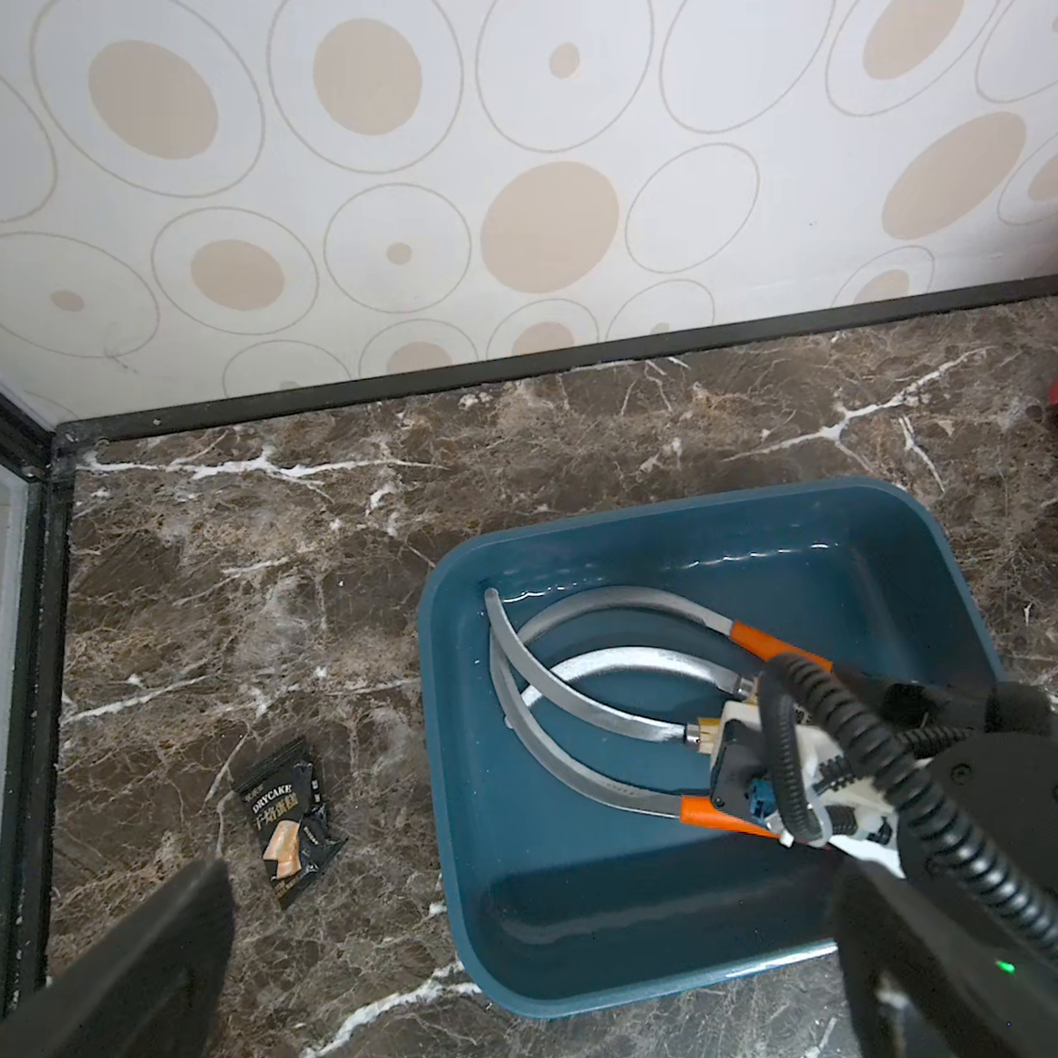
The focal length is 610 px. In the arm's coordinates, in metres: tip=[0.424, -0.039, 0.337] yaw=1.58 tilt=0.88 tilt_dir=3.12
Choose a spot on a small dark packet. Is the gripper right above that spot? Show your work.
Small dark packet: pixel (283, 795)
Spot straight below the gripper: (513, 845)
Error right in the picture ≈ -0.142 m
Error up in the picture ≈ 0.027 m
Picture right, in the arm's axes = (cos(yaw), sin(yaw)) = (cos(1.58), sin(1.58)) = (-0.009, 1.000)
Picture up, in the arm's axes = (-sin(yaw), cos(yaw)) = (-1.000, -0.009)
Move = error right * picture right + error up * picture up = -0.142 * (-0.009, 1.000) + 0.027 * (-1.000, -0.009) = (-0.026, -0.142) m
Goal = tip + move = (0.424, -0.039) + (-0.026, -0.142) = (0.398, -0.181) m
Length of the move = sqrt((-0.026)^2 + (-0.142)^2) = 0.144 m
Lined up (within 0.02 m)? 0.144 >= 0.02, so no
